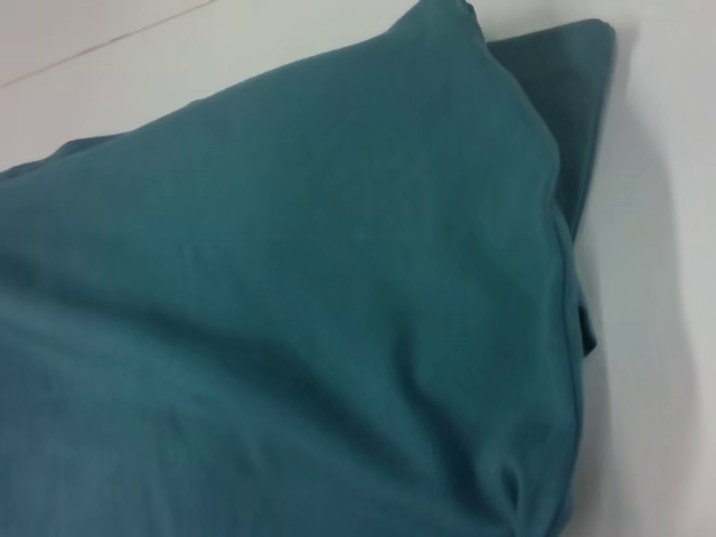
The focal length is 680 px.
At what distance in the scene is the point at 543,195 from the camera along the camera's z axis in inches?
8.81

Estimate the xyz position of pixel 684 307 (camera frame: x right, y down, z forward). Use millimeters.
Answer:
(104, 12, 222)

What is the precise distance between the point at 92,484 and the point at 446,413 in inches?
6.73

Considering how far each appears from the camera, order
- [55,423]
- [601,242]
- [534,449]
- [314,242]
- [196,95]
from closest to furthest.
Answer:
1. [534,449]
2. [601,242]
3. [314,242]
4. [55,423]
5. [196,95]

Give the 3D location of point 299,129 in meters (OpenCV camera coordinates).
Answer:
(-0.028, -0.061, 0.291)

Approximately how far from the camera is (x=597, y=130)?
0.254 m

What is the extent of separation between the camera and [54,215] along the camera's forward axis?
0.391 meters

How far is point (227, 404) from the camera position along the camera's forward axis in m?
0.269

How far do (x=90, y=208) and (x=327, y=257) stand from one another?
0.573 feet

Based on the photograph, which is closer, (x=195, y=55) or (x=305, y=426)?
(x=305, y=426)

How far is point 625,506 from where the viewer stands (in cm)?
20.9

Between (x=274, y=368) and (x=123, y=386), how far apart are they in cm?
8.6

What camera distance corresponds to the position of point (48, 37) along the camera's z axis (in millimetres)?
490

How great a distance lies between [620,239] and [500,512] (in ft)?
0.338

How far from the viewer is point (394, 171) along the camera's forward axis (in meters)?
0.261

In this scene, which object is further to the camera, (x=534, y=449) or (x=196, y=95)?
(x=196, y=95)

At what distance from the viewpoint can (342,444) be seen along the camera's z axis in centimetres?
23.3

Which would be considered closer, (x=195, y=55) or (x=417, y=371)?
(x=417, y=371)

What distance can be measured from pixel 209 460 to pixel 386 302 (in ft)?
0.309

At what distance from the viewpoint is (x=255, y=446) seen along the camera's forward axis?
0.256 metres

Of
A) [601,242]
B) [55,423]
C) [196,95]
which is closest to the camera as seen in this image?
[601,242]

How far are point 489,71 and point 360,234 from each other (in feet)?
0.251

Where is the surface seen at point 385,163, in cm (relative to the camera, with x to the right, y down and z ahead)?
(0.8, -4.2, 26.4)
